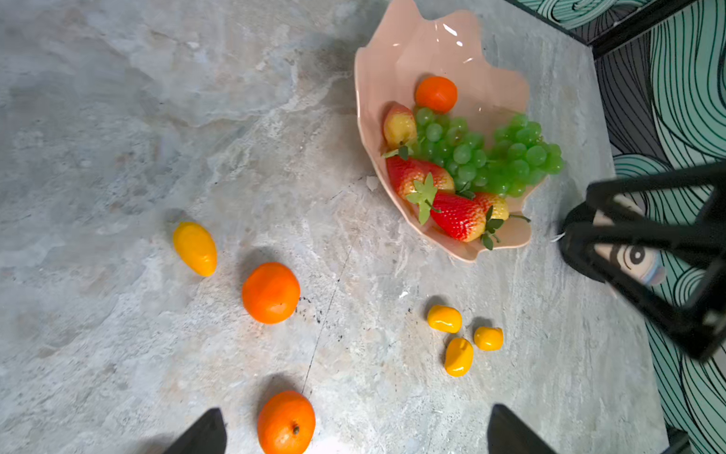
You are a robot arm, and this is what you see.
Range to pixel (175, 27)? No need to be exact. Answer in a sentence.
From the viewpoint of this photo, pixel (175, 27) is 0.26 metres away.
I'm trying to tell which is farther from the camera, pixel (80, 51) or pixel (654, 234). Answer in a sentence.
Of pixel (80, 51) and pixel (654, 234), the one with the larger depth is pixel (80, 51).
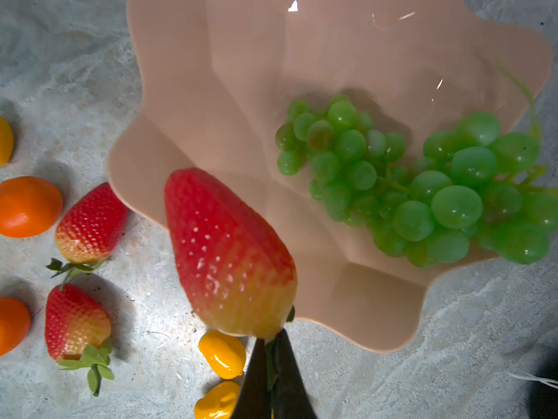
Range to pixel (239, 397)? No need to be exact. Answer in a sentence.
From the viewpoint of this photo, pixel (239, 397) is 0.06 metres away.
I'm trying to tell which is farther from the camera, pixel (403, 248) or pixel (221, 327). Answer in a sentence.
Of pixel (403, 248) and pixel (221, 327), the one with the larger depth is pixel (403, 248).
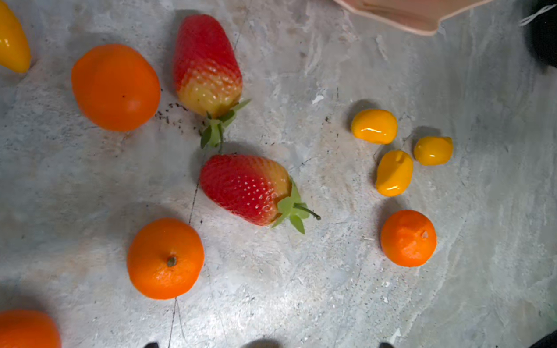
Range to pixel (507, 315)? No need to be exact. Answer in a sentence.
From the viewpoint of this photo, pixel (507, 315) is 0.32 metres away.
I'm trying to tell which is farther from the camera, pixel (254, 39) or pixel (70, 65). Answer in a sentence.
Of pixel (254, 39) and pixel (70, 65), the one with the larger depth is pixel (254, 39).
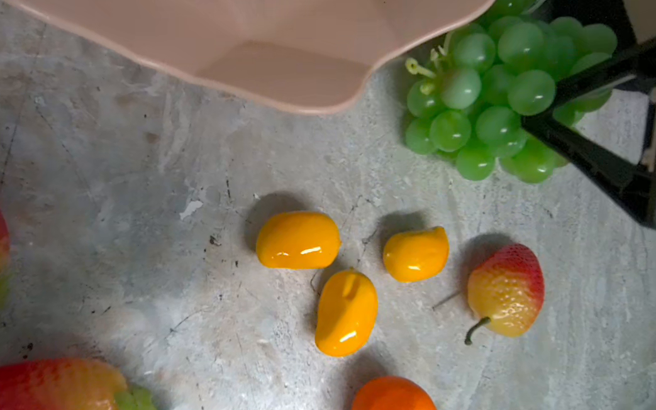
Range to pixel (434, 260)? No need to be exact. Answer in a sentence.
From the viewpoint of this photo, pixel (434, 260) is 0.22 metres away.
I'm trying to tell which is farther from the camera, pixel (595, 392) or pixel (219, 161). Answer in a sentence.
Of pixel (595, 392) and pixel (219, 161), the one with the larger depth is pixel (595, 392).
